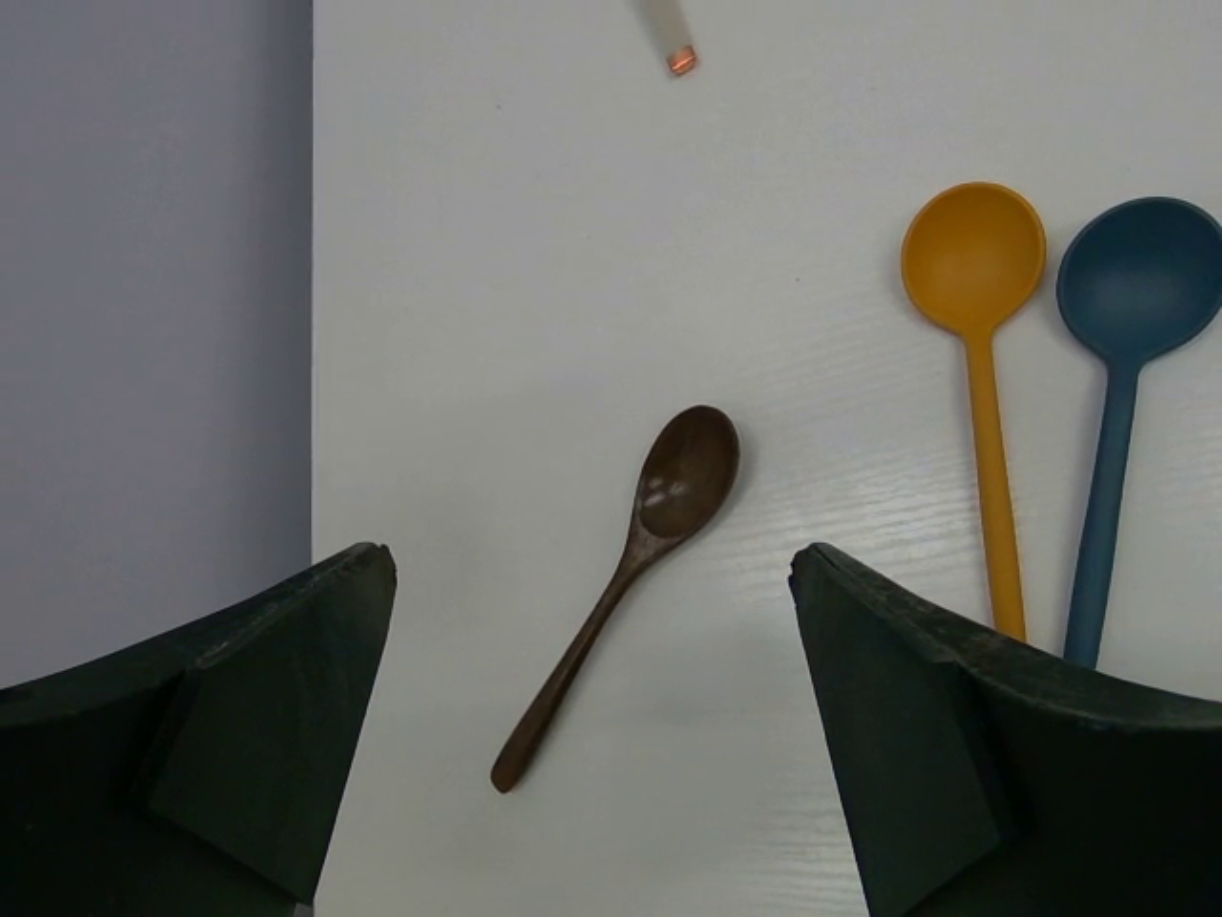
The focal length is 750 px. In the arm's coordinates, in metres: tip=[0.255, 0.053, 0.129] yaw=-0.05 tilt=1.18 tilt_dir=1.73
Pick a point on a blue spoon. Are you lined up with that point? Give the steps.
Blue spoon: at (1138, 281)
Where the gripper would land if lowered vertically: (756, 593)
Gap right in the picture ≈ 0.120 m
Gap up in the picture ≈ 0.083 m
Picture right, in the arm's axes = (cos(yaw), sin(yaw)) = (cos(-0.05), sin(-0.05)) = (0.999, -0.050)
Picture up, in the arm's axes = (-sin(yaw), cos(yaw)) = (0.050, 0.999)
Move = gap right × picture right + gap up × picture up = 0.120 × (0.999, -0.050) + 0.083 × (0.050, 0.999) = (0.124, 0.077) m
Target = tip + move = (0.255, 0.053) + (0.124, 0.077) = (0.379, 0.130) m
Distance to move = √(0.124² + 0.077²) = 0.146 m
Lined up (within 0.02 m)? 0.146 ≥ 0.02, so no
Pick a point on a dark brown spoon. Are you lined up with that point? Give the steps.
Dark brown spoon: at (690, 469)
Where the gripper would land if lowered vertically: (756, 593)
Gap right in the picture ≈ -0.016 m
Gap up in the picture ≈ 0.041 m
Picture right, in the arm's axes = (cos(yaw), sin(yaw)) = (cos(-0.05), sin(-0.05)) = (0.999, -0.050)
Picture up, in the arm's axes = (-sin(yaw), cos(yaw)) = (0.050, 0.999)
Move = gap right × picture right + gap up × picture up = -0.016 × (0.999, -0.050) + 0.041 × (0.050, 0.999) = (-0.014, 0.042) m
Target = tip + move = (0.255, 0.053) + (-0.014, 0.042) = (0.241, 0.095) m
Distance to move = √((-0.014)² + 0.042²) = 0.044 m
Lined up (within 0.02 m)? 0.044 ≥ 0.02, so no
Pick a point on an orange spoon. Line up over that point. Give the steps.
Orange spoon: at (974, 256)
Where the gripper would land if lowered vertically: (756, 593)
Gap right in the picture ≈ 0.079 m
Gap up in the picture ≈ 0.100 m
Picture right, in the arm's axes = (cos(yaw), sin(yaw)) = (cos(-0.05), sin(-0.05)) = (0.999, -0.050)
Picture up, in the arm's axes = (-sin(yaw), cos(yaw)) = (0.050, 0.999)
Move = gap right × picture right + gap up × picture up = 0.079 × (0.999, -0.050) + 0.100 × (0.050, 0.999) = (0.084, 0.096) m
Target = tip + move = (0.255, 0.053) + (0.084, 0.096) = (0.339, 0.149) m
Distance to move = √(0.084² + 0.096²) = 0.128 m
Lined up to begin with (within 0.02 m)? 0.128 ≥ 0.02, so no
